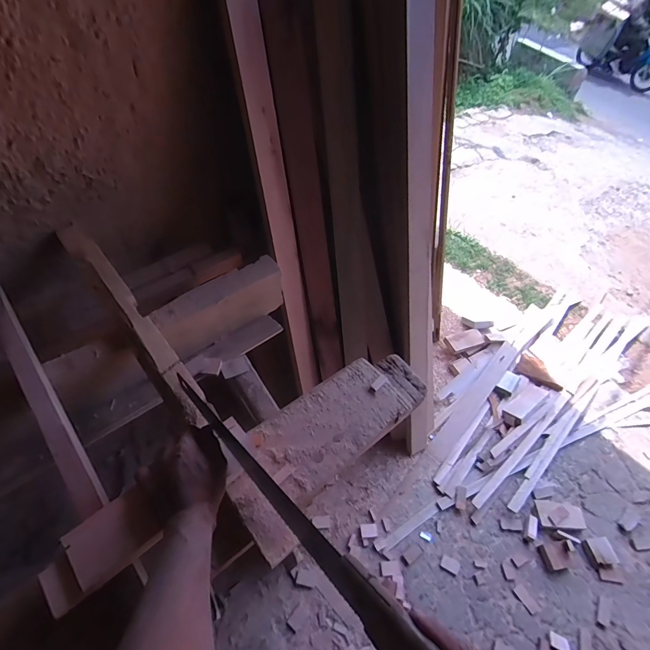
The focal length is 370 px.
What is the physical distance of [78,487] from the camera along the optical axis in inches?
19.76

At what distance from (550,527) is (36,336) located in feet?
5.040

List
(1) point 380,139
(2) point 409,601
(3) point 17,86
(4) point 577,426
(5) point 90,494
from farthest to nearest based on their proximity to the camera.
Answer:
(4) point 577,426
(2) point 409,601
(1) point 380,139
(3) point 17,86
(5) point 90,494

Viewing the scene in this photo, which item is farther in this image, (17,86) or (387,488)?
(387,488)

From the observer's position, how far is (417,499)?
1.209 metres

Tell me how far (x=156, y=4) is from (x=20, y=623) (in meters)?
0.958

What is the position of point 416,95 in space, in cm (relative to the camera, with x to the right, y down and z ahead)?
(18.8, -47.2, 75.9)

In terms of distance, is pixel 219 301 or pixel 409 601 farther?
pixel 409 601

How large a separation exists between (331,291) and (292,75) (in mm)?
501

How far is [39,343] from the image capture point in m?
0.841

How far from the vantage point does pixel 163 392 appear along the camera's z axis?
24.02 inches

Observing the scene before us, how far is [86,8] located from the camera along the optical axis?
1.995 ft

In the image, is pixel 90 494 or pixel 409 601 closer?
pixel 90 494

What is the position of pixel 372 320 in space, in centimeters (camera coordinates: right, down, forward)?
(13.7, -1.3, 107.6)

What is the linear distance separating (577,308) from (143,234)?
6.629 ft

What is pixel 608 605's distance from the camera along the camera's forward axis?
3.513ft

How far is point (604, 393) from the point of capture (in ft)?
5.011

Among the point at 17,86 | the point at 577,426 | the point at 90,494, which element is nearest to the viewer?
the point at 90,494

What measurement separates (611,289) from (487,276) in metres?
0.705

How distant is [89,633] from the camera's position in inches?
16.92

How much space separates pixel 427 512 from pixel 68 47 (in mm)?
1431

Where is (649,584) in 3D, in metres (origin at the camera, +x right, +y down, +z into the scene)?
(0.986, 0.791, 1.124)

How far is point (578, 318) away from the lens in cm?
187.4
